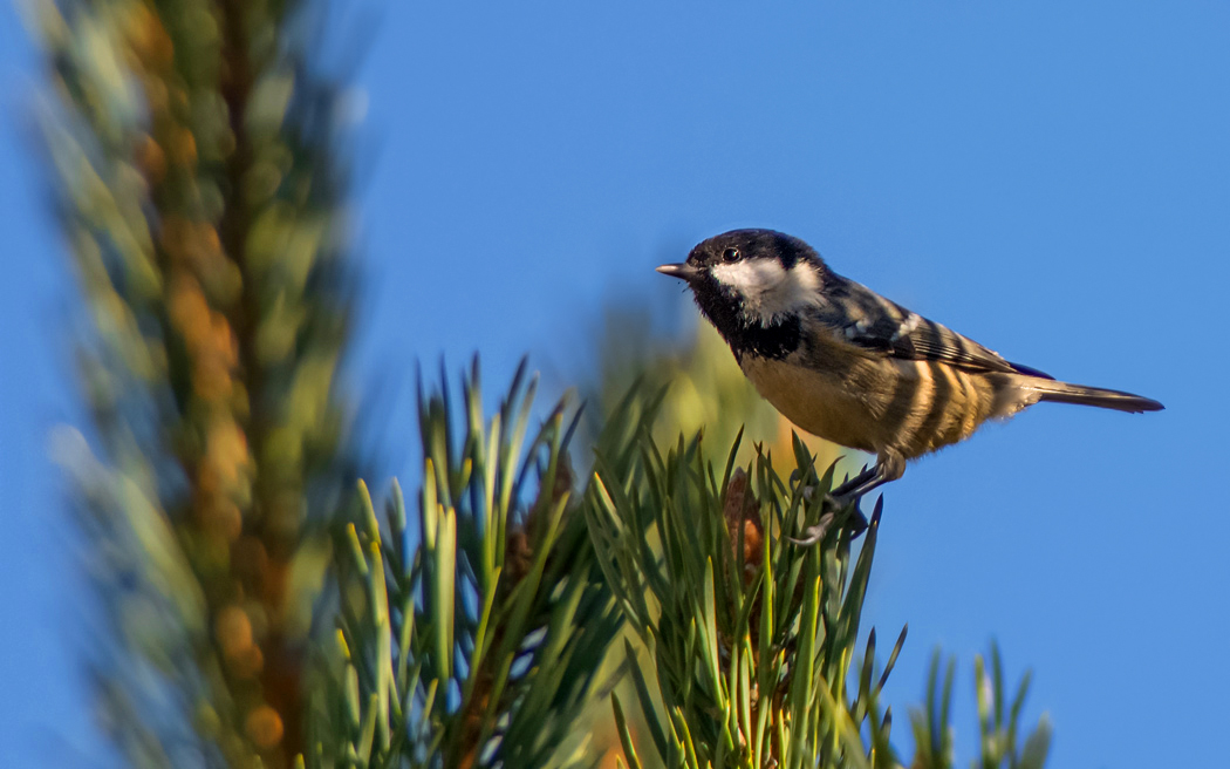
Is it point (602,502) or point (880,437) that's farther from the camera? point (880,437)
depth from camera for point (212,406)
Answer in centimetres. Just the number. 20.2
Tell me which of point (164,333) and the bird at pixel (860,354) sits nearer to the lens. point (164,333)
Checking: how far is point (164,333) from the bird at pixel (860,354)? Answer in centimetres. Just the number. 15.5
